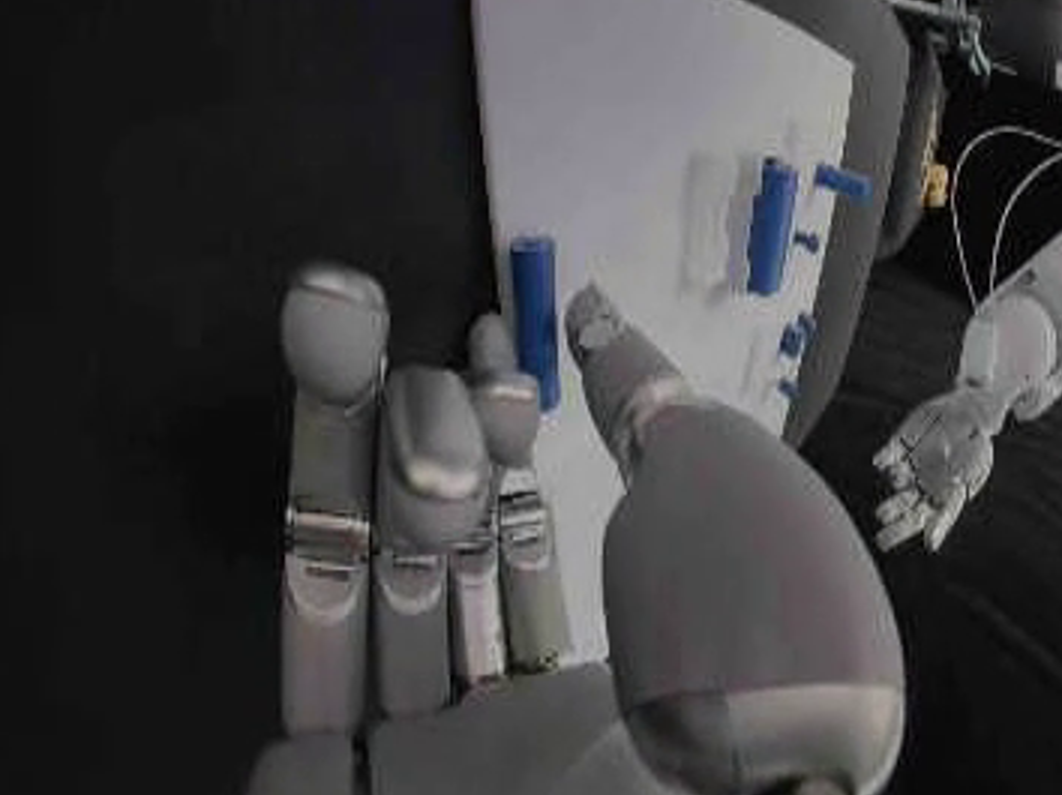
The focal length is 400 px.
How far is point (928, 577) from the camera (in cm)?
81.6
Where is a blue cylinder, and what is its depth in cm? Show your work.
Location: (772, 217)
Edge pixels: (761, 291), (780, 164)
Size in pixels = √((780 − 761)² + (291 − 164)²) = 128 px
Real size ≈ 6.1 cm
Distance = focal length × real size / size in pixels = 400 × 6.1 / 128 = 19.1 cm
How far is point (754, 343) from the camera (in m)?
0.311
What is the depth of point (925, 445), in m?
0.328
